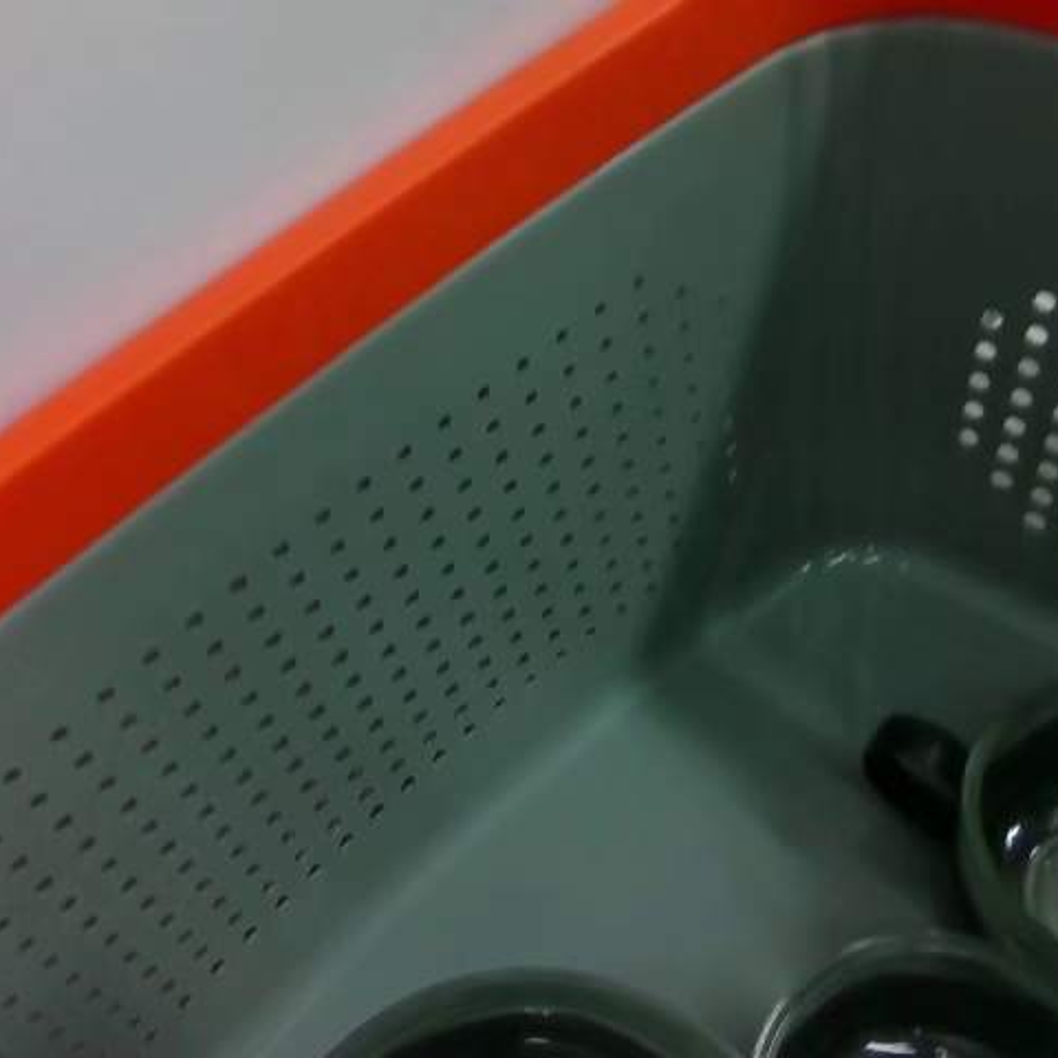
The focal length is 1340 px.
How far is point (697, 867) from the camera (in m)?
0.337
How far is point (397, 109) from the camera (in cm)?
22.1
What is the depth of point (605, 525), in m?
0.319
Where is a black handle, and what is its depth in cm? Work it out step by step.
Pixel: (913, 761)
Edge pixels: (873, 739), (959, 796)
Apparent size = √((959 − 873)² + (796 − 739)²) = 103 px
Real size ≈ 2.4 cm
Depth = focal length × real size / apparent size = 1340 × 2.4 / 103 = 31.2 cm
